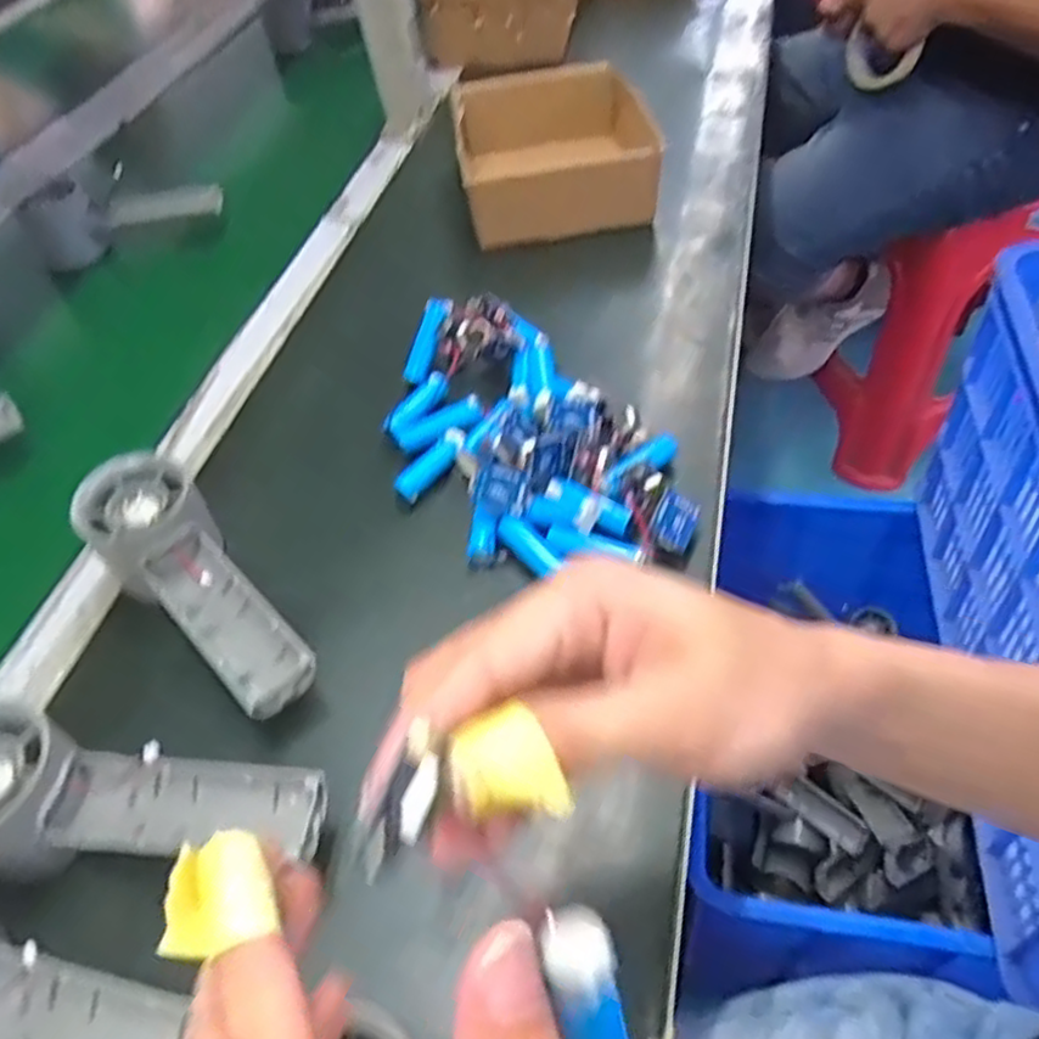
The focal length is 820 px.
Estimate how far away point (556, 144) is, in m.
0.61
